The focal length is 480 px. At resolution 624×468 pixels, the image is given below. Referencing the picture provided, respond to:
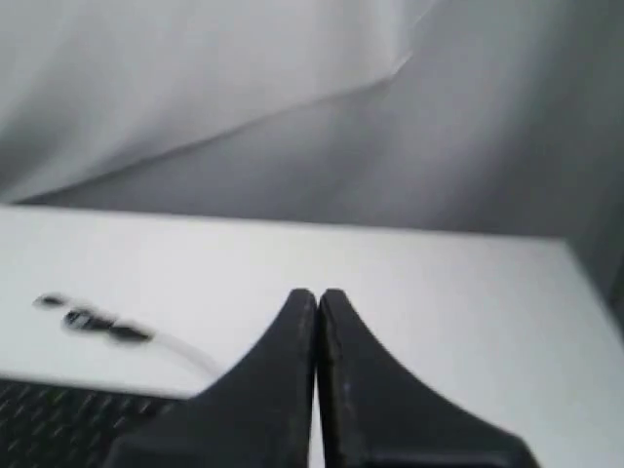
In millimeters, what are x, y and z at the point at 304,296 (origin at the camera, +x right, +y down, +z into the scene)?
(-2, 19, 111)

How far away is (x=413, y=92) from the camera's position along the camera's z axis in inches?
31.18

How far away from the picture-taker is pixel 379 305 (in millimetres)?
600

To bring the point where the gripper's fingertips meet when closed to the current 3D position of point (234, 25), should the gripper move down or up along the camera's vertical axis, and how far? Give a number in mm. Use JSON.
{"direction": "up", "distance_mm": 321}

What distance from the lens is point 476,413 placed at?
47.5 cm

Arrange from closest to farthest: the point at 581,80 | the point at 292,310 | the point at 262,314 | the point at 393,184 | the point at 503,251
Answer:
1. the point at 292,310
2. the point at 262,314
3. the point at 503,251
4. the point at 581,80
5. the point at 393,184

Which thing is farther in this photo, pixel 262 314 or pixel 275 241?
pixel 275 241

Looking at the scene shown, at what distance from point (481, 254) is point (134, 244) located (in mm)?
504

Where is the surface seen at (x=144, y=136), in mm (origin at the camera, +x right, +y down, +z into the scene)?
(-301, -140, 872)

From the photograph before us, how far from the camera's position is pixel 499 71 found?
76.4 centimetres

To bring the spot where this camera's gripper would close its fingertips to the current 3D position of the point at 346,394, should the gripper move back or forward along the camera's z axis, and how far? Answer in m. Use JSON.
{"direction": "back", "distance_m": 0.050}

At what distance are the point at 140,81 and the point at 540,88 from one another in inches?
25.63

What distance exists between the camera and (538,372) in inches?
20.21

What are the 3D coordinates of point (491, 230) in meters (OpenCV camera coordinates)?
(0.352, 0.031, 0.940)

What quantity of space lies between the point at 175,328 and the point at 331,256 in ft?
0.759

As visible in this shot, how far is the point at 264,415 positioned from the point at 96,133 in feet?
2.972

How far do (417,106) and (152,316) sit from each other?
52.7cm

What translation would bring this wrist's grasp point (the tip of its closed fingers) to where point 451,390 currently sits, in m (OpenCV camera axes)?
(0.143, 0.147, 0.377)

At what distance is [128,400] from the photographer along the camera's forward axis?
464 millimetres

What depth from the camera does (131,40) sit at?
76.0cm

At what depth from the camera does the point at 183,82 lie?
80.1 centimetres

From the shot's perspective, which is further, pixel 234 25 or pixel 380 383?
pixel 234 25

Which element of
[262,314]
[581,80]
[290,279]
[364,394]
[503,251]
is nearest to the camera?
[364,394]

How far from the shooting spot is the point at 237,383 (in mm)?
72

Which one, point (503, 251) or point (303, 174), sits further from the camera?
point (303, 174)

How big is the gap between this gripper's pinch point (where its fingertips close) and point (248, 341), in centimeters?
45.7

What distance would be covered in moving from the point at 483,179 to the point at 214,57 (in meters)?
0.513
